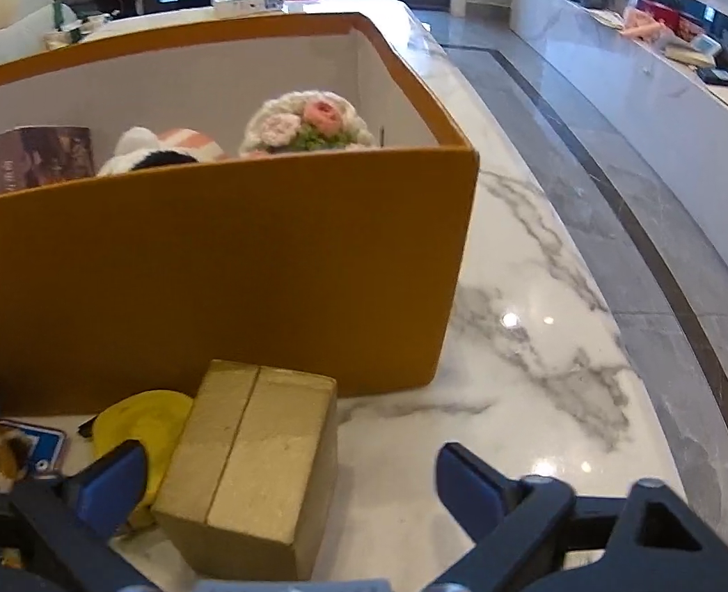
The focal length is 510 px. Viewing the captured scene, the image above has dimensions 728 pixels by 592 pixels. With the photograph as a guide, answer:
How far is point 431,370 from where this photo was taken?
0.23m

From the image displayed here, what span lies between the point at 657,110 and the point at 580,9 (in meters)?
0.61

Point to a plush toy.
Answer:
[158,159]

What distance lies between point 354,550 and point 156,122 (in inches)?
11.76

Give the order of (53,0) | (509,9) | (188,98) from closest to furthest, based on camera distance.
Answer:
(188,98) < (53,0) < (509,9)

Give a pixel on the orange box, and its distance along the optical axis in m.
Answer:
(165, 274), 0.164 m

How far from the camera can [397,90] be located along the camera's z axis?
238mm

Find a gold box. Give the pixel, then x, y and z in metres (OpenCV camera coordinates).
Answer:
(255,469), at (-0.030, 0.048, 0.139)

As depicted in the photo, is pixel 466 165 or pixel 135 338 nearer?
pixel 466 165

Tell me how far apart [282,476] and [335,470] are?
0.05 meters

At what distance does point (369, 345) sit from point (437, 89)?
15.39 inches

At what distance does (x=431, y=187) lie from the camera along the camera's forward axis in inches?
6.39

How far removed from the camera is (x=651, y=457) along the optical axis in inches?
8.24

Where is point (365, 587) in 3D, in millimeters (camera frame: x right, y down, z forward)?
(1, 35, 56)

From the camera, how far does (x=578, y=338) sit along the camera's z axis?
262mm

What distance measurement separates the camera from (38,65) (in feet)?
0.91

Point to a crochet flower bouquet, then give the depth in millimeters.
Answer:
(304, 124), 214 millimeters

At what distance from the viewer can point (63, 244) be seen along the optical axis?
0.15 metres

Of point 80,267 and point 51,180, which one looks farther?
point 51,180

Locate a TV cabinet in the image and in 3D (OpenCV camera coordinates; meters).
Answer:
(684, 118), at (0.843, -0.463, 1.112)

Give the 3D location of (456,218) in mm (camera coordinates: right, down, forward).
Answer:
(31, -26, 172)

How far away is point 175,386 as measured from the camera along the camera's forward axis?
0.20m

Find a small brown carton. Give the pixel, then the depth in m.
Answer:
[43, 159], 0.264 m
